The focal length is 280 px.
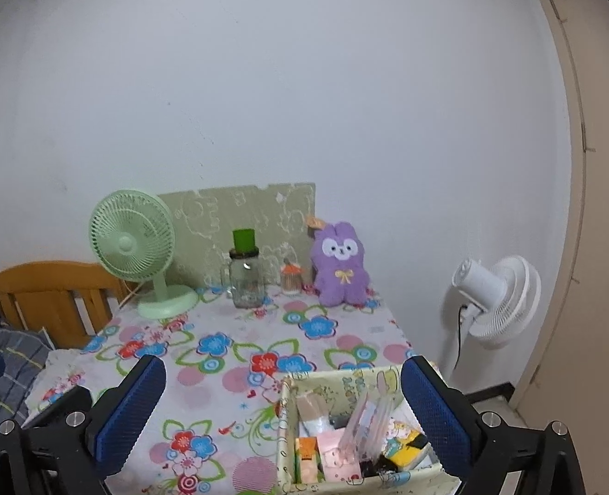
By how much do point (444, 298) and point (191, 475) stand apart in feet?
2.890

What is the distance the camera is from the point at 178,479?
9.19 inches

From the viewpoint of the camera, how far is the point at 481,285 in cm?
66.6

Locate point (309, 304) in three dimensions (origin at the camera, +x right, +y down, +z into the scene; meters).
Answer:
(0.013, 0.139, 0.689)

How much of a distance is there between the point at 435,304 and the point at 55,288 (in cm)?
133.5

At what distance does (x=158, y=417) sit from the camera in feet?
1.081

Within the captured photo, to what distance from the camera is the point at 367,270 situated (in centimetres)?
82.0

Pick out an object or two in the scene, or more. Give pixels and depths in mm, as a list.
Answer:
- white floor fan (497, 298): 656 mm
- pale green patterned box (354, 441): 236 mm

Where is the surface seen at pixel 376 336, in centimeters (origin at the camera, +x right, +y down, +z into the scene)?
(14.8, 17.8, 54.4)

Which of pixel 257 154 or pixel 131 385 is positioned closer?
pixel 131 385

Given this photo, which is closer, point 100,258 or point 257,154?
point 100,258

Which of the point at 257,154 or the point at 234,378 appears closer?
the point at 234,378

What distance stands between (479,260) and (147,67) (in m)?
1.192

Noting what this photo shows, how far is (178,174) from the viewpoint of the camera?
704mm

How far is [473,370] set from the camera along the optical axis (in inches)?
40.02

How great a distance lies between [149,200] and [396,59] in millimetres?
739

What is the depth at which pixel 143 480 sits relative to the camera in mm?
219

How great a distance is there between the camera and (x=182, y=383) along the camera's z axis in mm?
408
